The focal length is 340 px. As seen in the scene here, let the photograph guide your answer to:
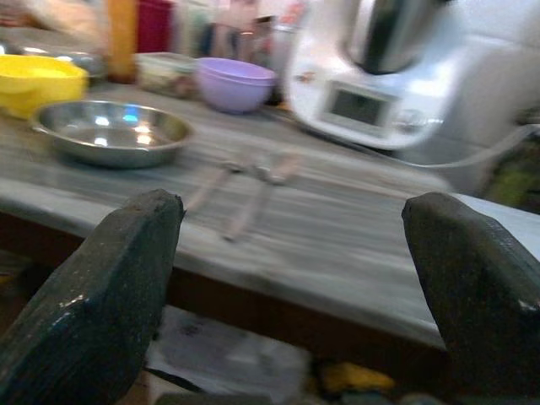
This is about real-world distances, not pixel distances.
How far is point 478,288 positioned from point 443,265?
13 mm

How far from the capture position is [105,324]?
0.06 meters

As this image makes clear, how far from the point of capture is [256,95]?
0.61 metres

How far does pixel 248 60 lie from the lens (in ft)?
2.40

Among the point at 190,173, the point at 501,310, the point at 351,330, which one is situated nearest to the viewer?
the point at 501,310

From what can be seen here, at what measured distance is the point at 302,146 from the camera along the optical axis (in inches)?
20.96

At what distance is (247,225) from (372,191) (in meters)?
0.20

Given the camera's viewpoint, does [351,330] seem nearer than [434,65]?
Yes

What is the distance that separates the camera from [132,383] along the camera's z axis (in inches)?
2.77

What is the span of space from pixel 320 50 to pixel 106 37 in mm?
394

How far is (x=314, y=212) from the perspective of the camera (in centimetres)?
32.3

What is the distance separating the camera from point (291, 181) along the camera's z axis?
380 mm

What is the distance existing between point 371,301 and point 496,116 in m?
0.81

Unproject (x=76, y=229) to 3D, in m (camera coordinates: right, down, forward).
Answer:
(-0.144, 0.024, 0.252)

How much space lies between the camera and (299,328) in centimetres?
24.8

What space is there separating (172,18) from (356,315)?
837 millimetres

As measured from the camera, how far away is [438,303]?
0.273 ft

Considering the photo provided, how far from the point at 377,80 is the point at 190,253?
1.646 ft

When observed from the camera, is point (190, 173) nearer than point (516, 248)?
No

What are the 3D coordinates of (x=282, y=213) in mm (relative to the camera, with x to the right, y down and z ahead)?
(10, 15, 306)

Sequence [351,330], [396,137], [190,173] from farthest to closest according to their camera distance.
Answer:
[396,137]
[190,173]
[351,330]

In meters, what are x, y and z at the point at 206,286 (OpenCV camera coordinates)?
(-0.046, 0.064, 0.245)

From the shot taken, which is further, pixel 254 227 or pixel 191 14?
pixel 191 14
